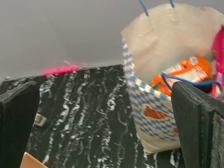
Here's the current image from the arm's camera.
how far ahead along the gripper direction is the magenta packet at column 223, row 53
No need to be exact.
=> I'd say 9 inches.
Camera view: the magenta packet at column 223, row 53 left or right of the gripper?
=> Easy: right.
